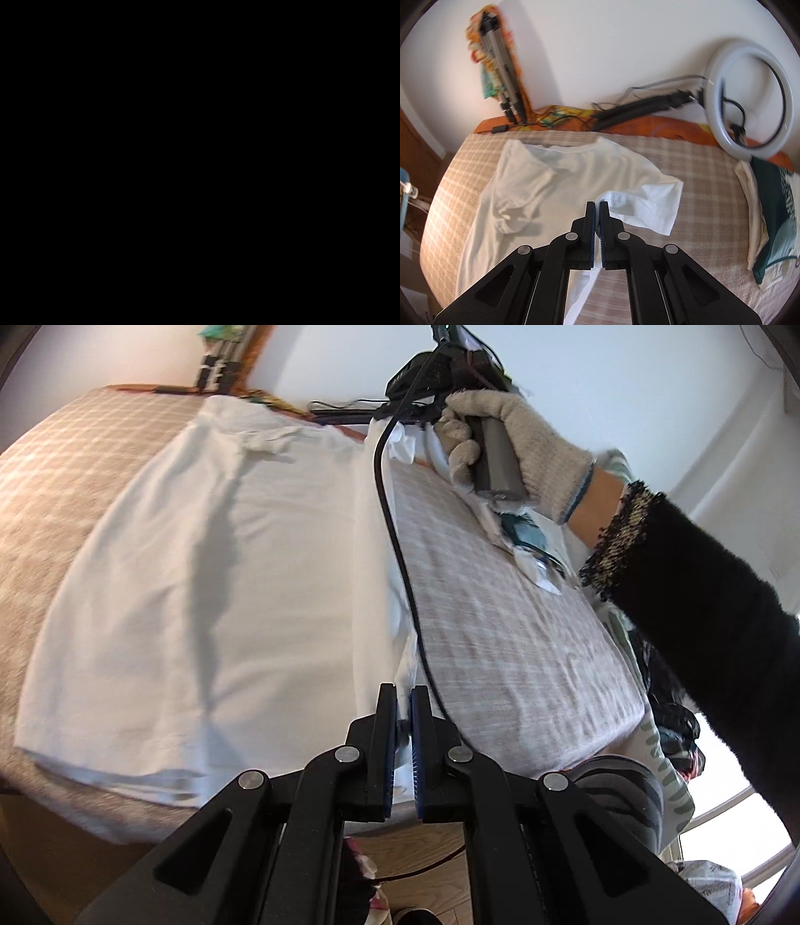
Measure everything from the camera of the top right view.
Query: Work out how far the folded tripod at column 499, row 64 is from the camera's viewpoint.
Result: 22.2cm
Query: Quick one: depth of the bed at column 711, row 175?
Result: 21.3cm
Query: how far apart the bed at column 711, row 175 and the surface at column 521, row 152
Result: 35.2cm
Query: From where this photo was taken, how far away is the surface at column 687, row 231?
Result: 17.2cm
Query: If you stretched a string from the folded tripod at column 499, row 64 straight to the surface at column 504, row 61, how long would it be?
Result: 1.3cm
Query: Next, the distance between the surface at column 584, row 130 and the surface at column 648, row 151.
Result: 13.8cm
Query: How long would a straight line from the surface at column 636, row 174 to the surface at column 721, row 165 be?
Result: 17.4cm
